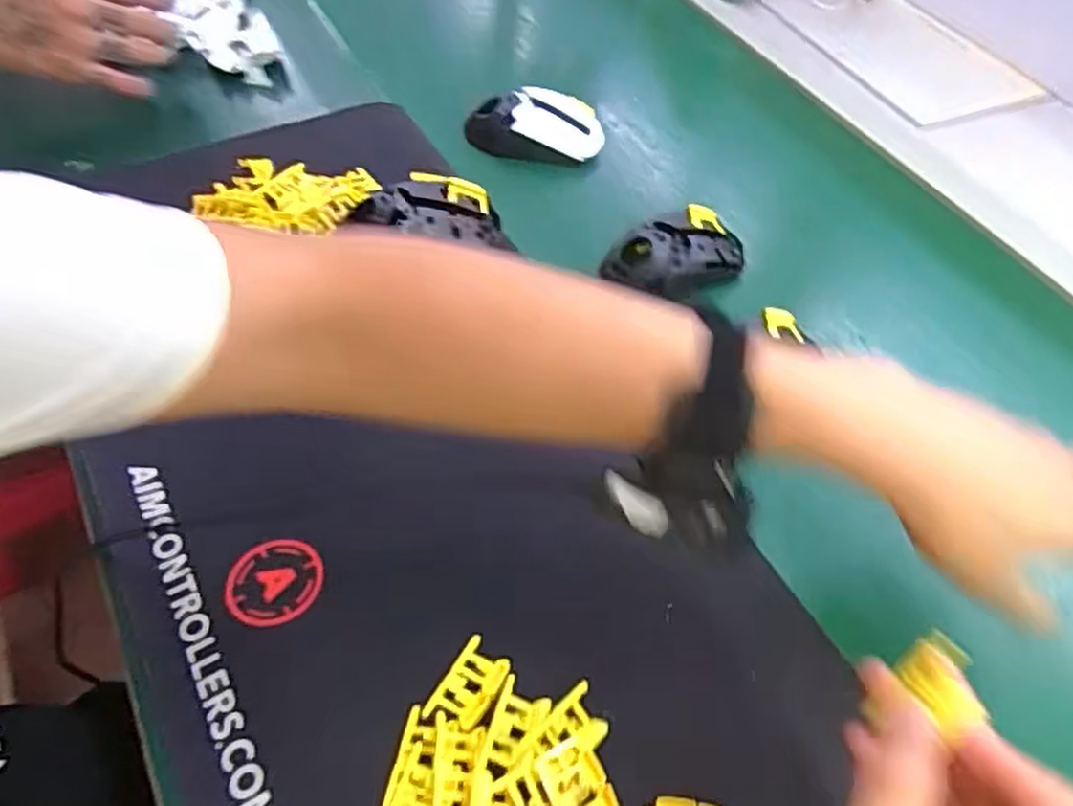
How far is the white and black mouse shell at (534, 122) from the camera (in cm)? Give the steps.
Edges: (465, 120), (605, 136)
Physical span: about 12.4 cm
Apparent span = sqrt((605 - 465)^2 + (136 - 120)^2) = 141 px
Focal length: about 740 px
Distance = focal length * physical span / apparent span = 740 * 12.4 / 141 = 65.1 cm
